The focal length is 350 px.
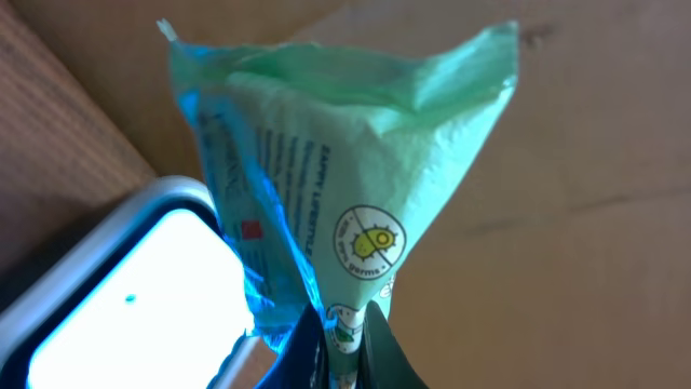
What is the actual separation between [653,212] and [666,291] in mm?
64

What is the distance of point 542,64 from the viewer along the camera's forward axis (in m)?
0.15

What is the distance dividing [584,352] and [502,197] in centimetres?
15.6

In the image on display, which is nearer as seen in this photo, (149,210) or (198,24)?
(149,210)

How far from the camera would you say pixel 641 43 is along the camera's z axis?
14.2 centimetres

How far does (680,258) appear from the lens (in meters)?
0.19

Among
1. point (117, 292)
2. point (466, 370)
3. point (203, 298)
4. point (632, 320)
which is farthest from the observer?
point (466, 370)

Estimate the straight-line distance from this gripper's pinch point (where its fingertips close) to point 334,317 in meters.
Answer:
0.02

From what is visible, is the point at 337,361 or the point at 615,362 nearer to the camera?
the point at 337,361

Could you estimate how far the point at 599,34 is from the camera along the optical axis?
0.14m

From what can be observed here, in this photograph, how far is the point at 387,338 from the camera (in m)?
0.07

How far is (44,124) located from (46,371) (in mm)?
132

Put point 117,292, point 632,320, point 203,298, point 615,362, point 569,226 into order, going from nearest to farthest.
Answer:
point 117,292
point 203,298
point 569,226
point 632,320
point 615,362

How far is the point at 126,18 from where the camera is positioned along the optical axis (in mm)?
184

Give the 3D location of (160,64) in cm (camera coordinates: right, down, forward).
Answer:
(-10.1, -7.2, 19.4)

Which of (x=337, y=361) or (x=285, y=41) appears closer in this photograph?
(x=337, y=361)

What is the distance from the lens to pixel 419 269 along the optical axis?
24.3 centimetres

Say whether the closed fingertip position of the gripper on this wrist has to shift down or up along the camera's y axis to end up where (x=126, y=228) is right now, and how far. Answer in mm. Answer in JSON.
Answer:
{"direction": "up", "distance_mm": 23}

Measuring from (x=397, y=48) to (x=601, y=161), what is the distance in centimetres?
11.6

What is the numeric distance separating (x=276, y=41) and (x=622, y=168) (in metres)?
0.18

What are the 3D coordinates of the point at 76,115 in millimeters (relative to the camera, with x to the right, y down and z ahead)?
(-147, -43, 192)

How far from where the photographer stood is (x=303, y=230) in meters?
0.07

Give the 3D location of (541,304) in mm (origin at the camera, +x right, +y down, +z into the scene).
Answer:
(136, 76, 237)

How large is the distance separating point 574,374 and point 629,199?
0.17 m

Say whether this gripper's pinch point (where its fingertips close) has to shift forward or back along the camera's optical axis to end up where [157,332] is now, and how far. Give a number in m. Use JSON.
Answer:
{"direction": "forward", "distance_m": 0.033}

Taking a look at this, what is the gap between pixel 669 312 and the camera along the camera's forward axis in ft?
0.71

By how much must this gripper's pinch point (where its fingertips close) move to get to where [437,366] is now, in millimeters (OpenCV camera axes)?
(84, 118, 211)
